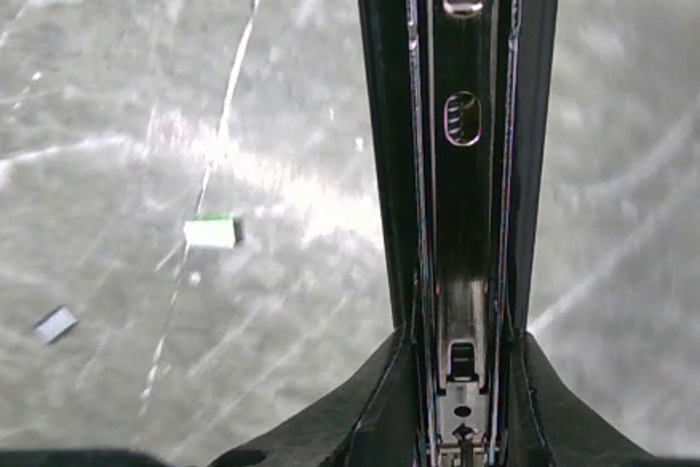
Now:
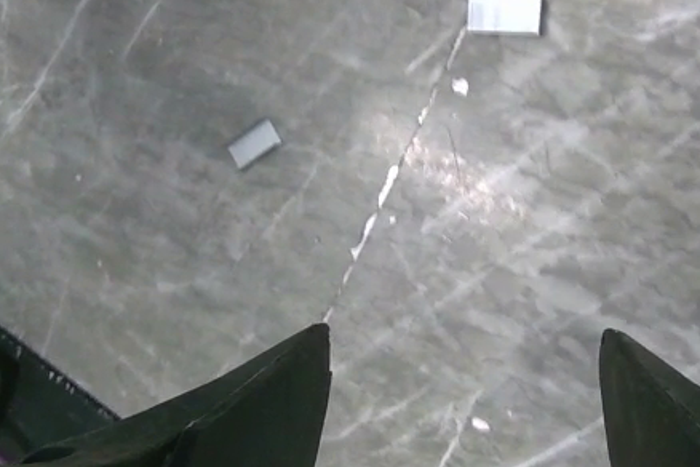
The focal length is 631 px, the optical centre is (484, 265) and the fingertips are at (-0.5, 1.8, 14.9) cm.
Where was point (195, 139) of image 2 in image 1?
[8, 323]
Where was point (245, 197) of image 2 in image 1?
[56, 361]
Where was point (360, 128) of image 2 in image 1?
[132, 308]
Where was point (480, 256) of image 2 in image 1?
[234, 386]
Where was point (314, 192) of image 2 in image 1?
[107, 354]
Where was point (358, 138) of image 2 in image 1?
[132, 315]
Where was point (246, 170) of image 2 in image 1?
[54, 342]
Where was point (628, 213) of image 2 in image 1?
[322, 350]
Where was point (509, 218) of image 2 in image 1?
[248, 359]
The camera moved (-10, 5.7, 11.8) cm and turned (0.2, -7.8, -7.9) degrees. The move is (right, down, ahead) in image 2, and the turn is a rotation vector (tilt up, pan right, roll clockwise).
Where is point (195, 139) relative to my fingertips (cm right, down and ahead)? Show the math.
Same point in image 1: (8, 323)
Lens distortion: small
With the camera's turn undone = (8, 323) rotated by (-0.2, 7.8, 7.9) degrees = (128, 265)
Shift in y = 265 - 139 = 126 px
Pixels from centre = 265 - 265 = 0 px
Depth = (focal length * move down - pixels from centre * move ahead) / shift = (631 * 5.7 - 0 * 11.8) / 126 = (3596.7 - 0) / 126 = 3596.7 / 126 = 28.5 cm
Right of the camera = (x - centre x) * depth / focal length = (195 - 484) * 28.5 / 631 = -13.1 cm
Down from the camera = (y - centre y) * depth / focal length = (139 - 265) * 28.5 / 631 = -5.7 cm
Offset = (right, down, depth) - fingertips = (-13.1, -5.7, 28.5) - (-0.5, 1.8, 14.9) = (-12.6, -7.5, 13.6) cm
Would closing now pinch that exact spot? no
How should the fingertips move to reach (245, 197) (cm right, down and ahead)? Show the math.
Same point in image 1: (56, 361)
Lens distortion: small
With the camera's turn undone = (56, 361) rotated by (-0.2, 7.8, 7.9) degrees = (163, 306)
Shift in y = 306 - 197 = 109 px
Pixels from centre = 306 - 265 = 41 px
Depth = (focal length * move down - pixels from centre * move ahead) / shift = (631 * 5.7 - 41 * 11.8) / 109 = (3596.7 - 483.8) / 109 = 3112.9 / 109 = 28.6 cm
Right of the camera = (x - centre x) * depth / focal length = (245 - 484) * 28.6 / 631 = -10.8 cm
Down from the camera = (y - centre y) * depth / focal length = (197 - 265) * 28.6 / 631 = -3.1 cm
Offset = (right, down, depth) - fingertips = (-10.8, -3.1, 28.6) - (-0.5, 1.8, 14.9) = (-10.3, -4.9, 13.7) cm
Would closing now pinch that exact spot? no
